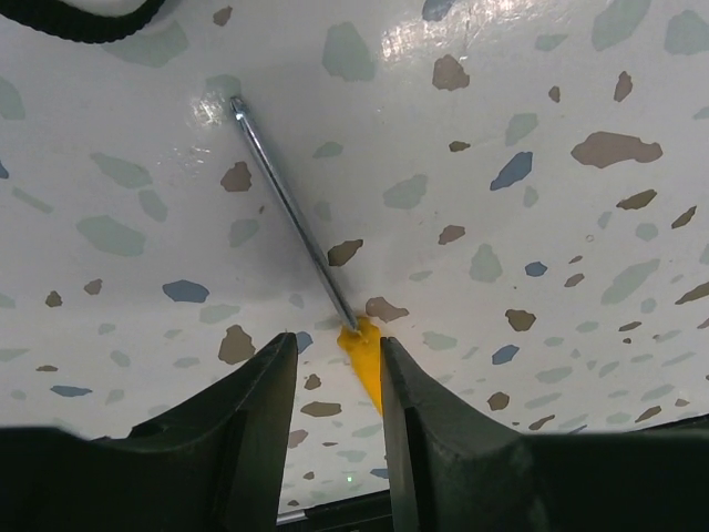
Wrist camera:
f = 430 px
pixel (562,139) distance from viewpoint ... 13 cm.
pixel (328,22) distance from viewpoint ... 10 cm.
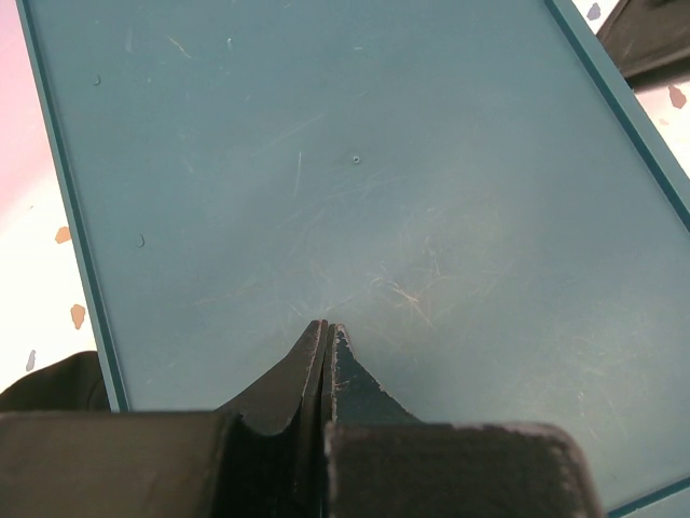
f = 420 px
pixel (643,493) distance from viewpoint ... 14 cm.
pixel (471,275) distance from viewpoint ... 16 cm.
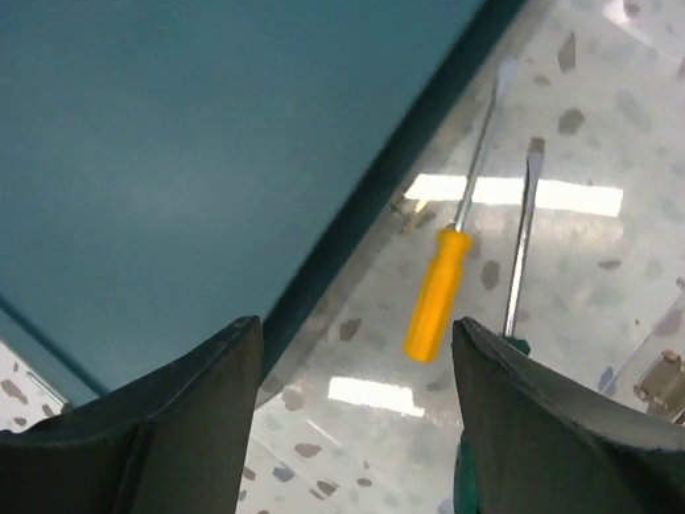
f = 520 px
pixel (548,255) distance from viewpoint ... 34 cm.
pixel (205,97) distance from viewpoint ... 23 cm.
